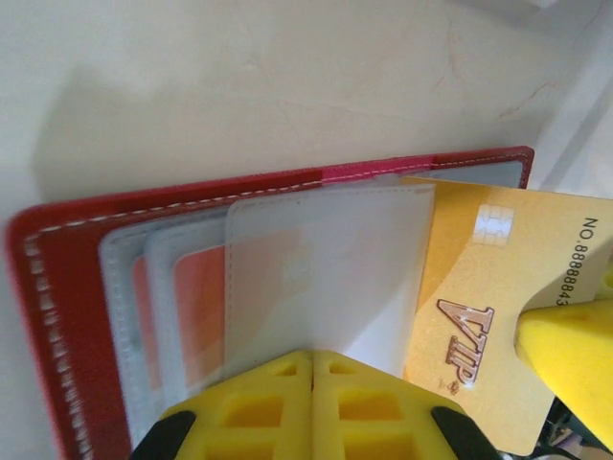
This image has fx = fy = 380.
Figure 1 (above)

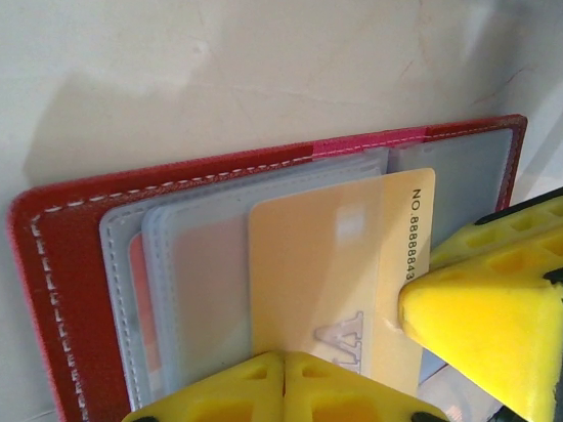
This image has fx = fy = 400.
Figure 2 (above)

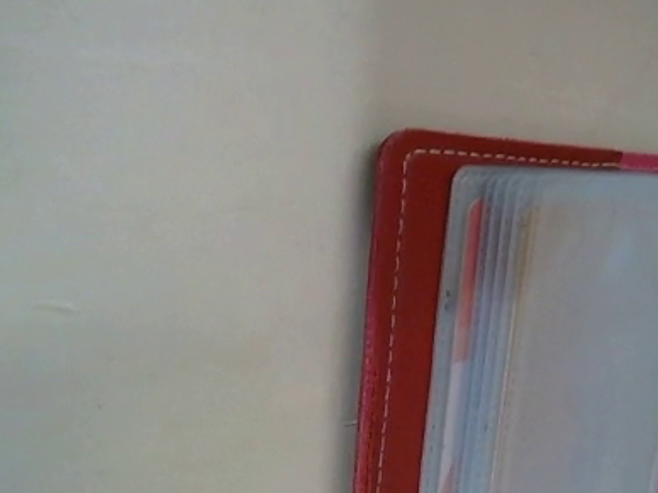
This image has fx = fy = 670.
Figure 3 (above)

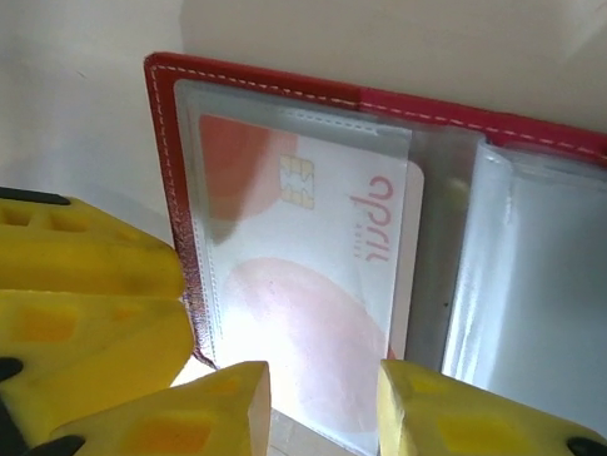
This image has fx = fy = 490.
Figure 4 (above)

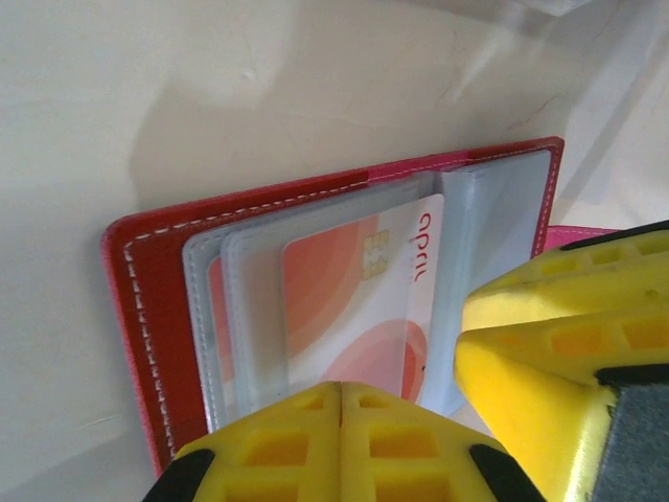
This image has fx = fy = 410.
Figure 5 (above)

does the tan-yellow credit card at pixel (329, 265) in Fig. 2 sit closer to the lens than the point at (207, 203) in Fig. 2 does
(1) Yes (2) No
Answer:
(2) No
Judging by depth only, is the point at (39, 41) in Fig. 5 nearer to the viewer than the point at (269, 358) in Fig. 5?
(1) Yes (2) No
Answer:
(1) Yes
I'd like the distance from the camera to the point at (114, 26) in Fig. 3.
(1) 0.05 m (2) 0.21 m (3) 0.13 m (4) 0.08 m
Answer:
(4) 0.08 m
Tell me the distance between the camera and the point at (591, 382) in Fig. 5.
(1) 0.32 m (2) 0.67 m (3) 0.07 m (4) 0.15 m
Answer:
(3) 0.07 m
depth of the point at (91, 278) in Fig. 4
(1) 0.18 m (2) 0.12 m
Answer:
(2) 0.12 m
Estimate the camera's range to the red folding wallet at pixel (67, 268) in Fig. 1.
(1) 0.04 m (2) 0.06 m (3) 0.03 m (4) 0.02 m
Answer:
(2) 0.06 m
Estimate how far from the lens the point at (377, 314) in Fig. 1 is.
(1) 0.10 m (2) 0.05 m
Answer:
(1) 0.10 m
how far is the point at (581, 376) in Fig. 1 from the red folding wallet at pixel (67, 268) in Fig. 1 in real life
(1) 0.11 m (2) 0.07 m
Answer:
(1) 0.11 m
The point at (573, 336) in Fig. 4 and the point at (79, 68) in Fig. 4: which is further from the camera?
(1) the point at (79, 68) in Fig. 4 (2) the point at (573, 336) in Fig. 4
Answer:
(1) the point at (79, 68) in Fig. 4
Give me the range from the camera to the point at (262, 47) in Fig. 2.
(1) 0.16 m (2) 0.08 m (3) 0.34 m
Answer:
(2) 0.08 m
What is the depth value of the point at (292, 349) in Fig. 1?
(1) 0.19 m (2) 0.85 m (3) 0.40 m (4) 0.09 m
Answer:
(4) 0.09 m
